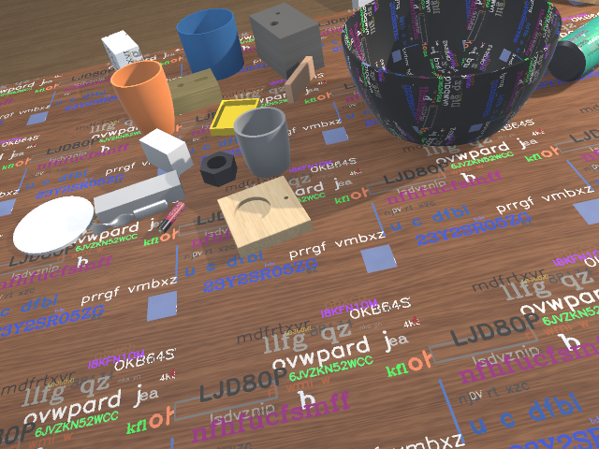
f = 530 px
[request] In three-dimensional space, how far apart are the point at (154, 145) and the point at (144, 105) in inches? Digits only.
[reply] 2.4
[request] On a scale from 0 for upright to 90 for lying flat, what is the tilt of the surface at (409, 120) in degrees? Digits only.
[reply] 20
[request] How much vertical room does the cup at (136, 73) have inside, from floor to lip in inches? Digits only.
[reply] 3.3
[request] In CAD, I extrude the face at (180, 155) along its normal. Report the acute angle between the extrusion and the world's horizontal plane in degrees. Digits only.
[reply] 0
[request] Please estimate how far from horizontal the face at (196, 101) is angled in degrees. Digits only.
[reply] 90
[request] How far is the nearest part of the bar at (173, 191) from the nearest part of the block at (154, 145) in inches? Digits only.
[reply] 0.5
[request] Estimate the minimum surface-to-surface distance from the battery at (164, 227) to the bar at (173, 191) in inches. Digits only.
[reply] 0.5
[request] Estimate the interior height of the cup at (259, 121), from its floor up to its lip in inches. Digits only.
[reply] 2.3
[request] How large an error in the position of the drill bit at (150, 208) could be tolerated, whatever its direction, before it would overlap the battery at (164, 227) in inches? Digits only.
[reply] 0.4
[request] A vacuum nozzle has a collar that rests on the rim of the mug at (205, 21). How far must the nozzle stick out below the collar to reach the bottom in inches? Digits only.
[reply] 2.9
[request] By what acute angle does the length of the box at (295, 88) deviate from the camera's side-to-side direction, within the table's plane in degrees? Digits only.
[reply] 67
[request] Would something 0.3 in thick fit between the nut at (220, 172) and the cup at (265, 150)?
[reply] yes
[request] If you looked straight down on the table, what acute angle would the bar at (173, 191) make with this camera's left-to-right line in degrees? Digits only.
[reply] 20
